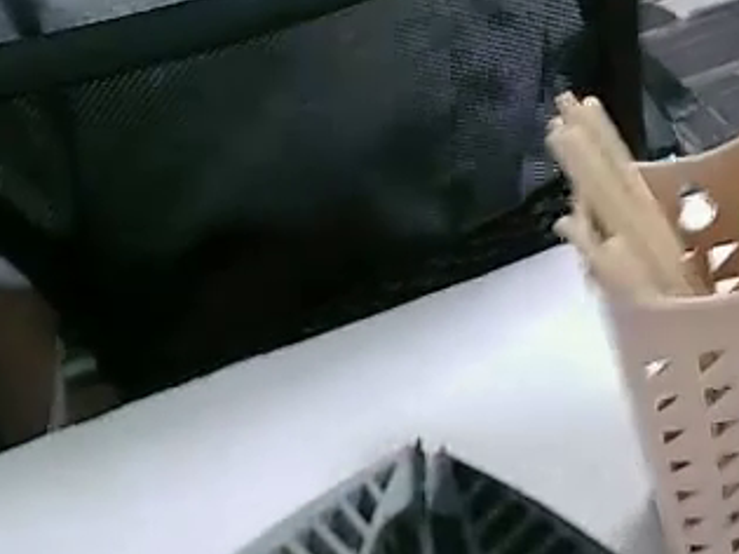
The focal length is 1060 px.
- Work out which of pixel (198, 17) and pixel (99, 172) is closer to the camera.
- Pixel (198, 17) is closest.
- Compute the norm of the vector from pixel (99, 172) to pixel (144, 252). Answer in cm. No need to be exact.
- I'd say 7 cm.
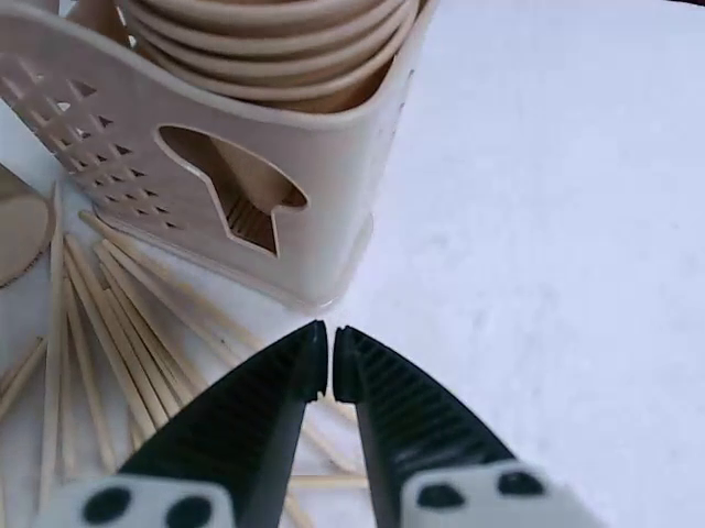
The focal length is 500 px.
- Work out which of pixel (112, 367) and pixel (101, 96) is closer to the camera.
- Pixel (101, 96) is closest.
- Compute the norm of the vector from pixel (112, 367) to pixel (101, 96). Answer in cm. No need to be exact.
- I'd say 14 cm.
